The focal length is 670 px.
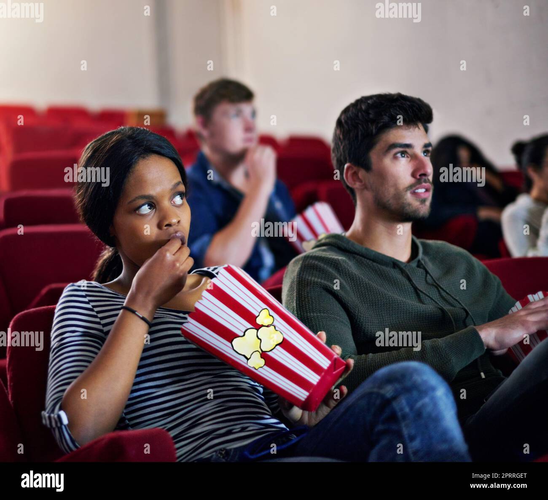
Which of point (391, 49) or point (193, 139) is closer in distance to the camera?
point (391, 49)

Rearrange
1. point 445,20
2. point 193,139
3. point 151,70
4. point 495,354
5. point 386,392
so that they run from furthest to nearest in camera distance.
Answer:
point 151,70 → point 193,139 → point 445,20 → point 495,354 → point 386,392

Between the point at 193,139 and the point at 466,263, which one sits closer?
the point at 466,263

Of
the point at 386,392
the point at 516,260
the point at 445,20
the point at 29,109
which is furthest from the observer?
the point at 29,109

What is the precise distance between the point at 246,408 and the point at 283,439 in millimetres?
85

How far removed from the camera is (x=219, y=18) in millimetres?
8094

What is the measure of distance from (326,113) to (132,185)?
467 centimetres

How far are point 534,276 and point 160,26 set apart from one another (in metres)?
7.20

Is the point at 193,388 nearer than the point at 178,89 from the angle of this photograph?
Yes

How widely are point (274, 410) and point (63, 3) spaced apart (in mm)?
7184

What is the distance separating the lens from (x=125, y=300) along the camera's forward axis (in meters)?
1.11

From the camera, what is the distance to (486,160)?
3.77m

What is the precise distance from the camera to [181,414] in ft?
3.79

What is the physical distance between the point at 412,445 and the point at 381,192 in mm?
678

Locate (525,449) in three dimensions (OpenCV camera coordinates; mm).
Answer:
(460, 364, 1227)

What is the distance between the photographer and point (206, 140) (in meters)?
2.54

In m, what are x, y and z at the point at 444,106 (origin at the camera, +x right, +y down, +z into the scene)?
(1.09, -0.92, 4.29)

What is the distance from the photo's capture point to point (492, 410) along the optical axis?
1221mm

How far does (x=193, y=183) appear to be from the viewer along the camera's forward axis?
2367 millimetres

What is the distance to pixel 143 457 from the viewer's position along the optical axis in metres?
0.99

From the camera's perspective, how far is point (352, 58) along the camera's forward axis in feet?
16.9

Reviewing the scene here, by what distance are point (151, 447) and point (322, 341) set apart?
0.32 meters

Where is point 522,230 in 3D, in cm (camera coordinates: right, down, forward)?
(90, -7, 244)
